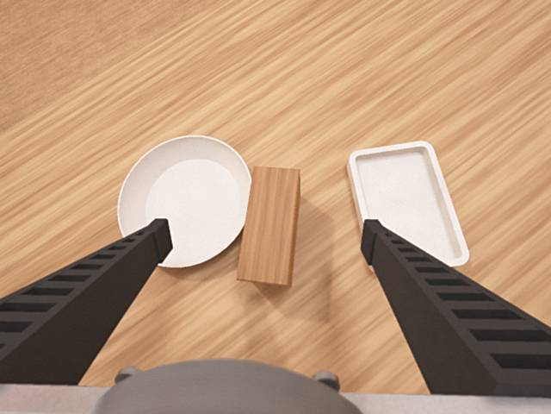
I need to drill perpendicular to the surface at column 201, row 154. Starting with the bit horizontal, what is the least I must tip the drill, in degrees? 48 deg
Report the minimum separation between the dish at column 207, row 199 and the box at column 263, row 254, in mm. 5 millimeters
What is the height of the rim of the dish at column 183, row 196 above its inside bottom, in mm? 15 millimeters
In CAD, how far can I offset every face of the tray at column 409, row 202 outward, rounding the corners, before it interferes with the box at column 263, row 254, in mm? 41 millimeters
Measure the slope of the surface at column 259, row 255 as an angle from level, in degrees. 0 deg
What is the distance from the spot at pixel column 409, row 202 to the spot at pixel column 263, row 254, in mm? 121 millimeters
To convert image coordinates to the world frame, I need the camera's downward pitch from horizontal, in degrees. 72 deg
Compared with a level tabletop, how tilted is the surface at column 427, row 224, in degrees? 0 deg
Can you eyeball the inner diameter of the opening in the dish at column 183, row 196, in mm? 105 millimeters
